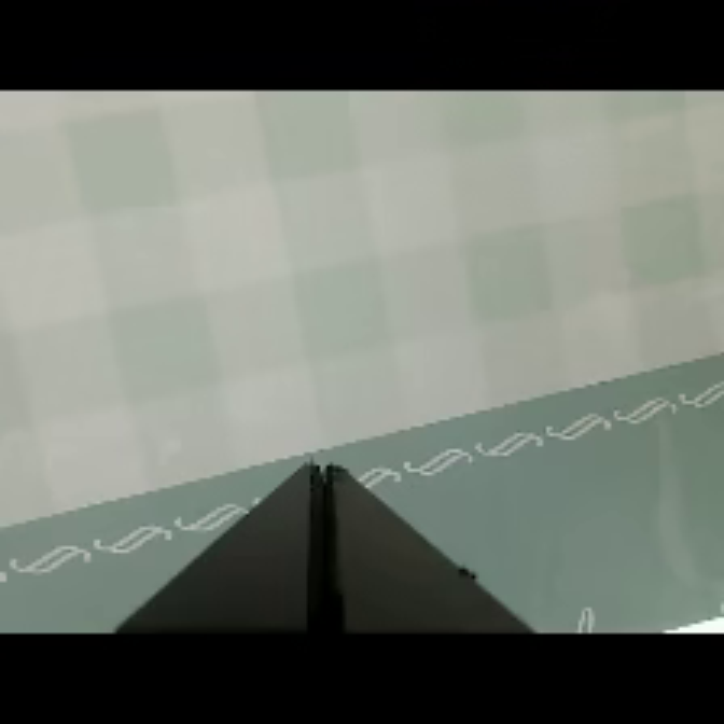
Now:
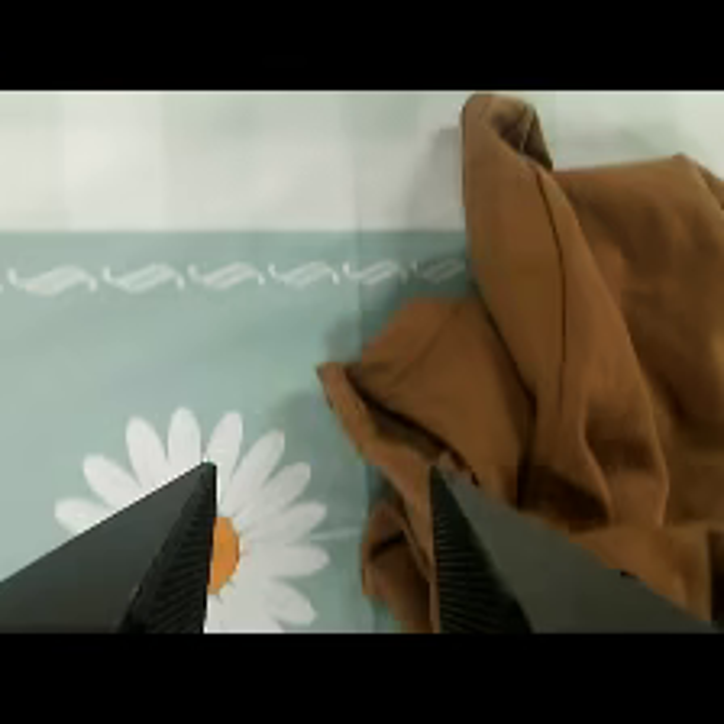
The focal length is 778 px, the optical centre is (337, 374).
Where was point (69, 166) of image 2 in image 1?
[47, 453]
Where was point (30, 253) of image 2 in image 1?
[27, 539]
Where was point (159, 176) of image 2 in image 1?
[133, 440]
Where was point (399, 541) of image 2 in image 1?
out of view
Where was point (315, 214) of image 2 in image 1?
[294, 438]
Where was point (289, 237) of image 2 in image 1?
[270, 466]
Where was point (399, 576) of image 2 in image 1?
out of view
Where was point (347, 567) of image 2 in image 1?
out of view
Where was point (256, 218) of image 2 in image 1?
[235, 456]
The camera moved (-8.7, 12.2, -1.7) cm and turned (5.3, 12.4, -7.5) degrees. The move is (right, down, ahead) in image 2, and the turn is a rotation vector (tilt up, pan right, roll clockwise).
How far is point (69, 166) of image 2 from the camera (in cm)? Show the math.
In image 1: (47, 453)
Lens distortion: small
Without the rotation = (47, 453) rotated by (-5.3, -12.4, 7.5) degrees = (-185, 485)
Shift in y = 485 - 166 = 319 px
Pixels from centre = 485 - 374 = 111 px
Depth = (focal length * move down - pixels from centre * move ahead) / shift = (778 * 12.2 - 111 * (-1.7)) / 319 = (9491.6 - (-188.7)) / 319 = 9680.3 / 319 = 30.3 cm
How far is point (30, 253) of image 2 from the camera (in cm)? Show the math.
In image 1: (27, 539)
Lens distortion: small
Without the rotation = (27, 539) rotated by (-5.3, -12.4, 7.5) degrees = (-229, 581)
Shift in y = 581 - 253 = 328 px
Pixels from centre = 581 - 374 = 207 px
Depth = (focal length * move down - pixels from centre * move ahead) / shift = (778 * 12.2 - 207 * (-1.7)) / 328 = (9491.6 - (-351.9)) / 328 = 9843.5 / 328 = 30.0 cm
